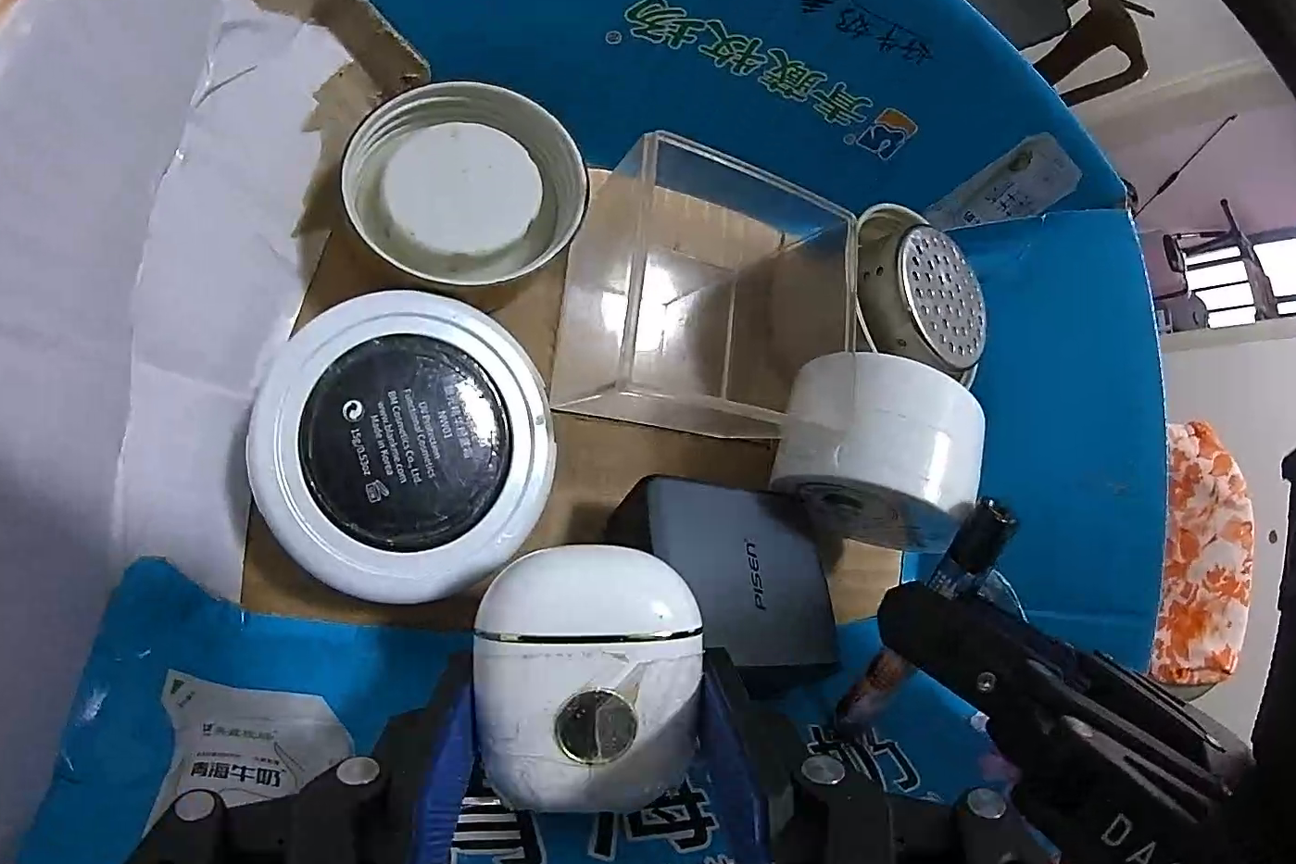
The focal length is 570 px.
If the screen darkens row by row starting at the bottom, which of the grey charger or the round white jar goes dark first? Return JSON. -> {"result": "the grey charger"}
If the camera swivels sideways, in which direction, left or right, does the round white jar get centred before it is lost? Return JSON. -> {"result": "left"}
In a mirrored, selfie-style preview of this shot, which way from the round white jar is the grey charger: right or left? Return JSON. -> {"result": "left"}
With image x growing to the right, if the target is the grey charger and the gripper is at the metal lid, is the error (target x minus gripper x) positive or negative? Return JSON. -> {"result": "positive"}
